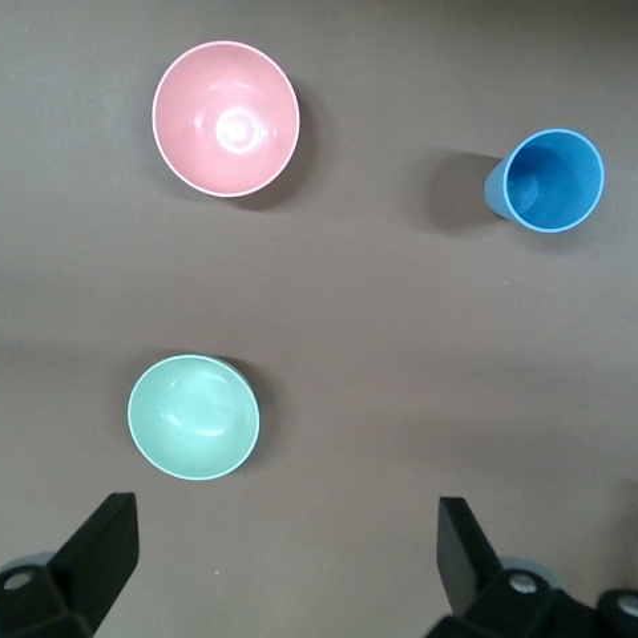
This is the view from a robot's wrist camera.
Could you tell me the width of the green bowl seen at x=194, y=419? around 0.134 metres
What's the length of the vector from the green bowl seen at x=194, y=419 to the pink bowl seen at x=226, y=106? around 0.333 metres
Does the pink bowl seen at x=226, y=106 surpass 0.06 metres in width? yes
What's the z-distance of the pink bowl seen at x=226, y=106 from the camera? around 0.513 metres
